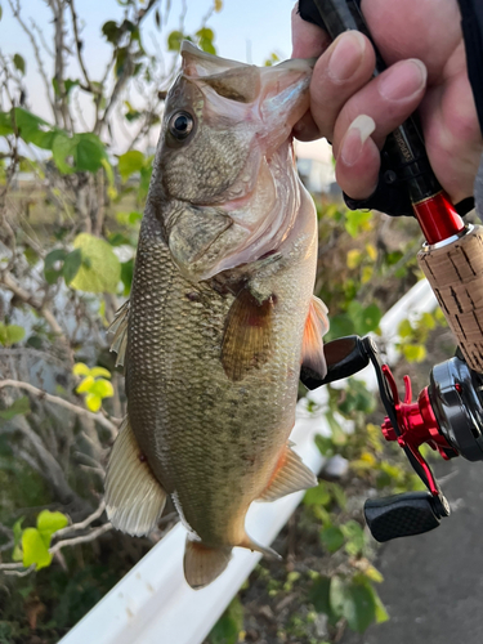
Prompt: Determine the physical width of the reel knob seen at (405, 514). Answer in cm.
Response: Approx. 1.5 cm.

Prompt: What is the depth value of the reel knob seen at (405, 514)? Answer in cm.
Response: Approx. 20.2 cm.

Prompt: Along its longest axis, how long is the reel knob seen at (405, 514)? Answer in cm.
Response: Approx. 2.9 cm.

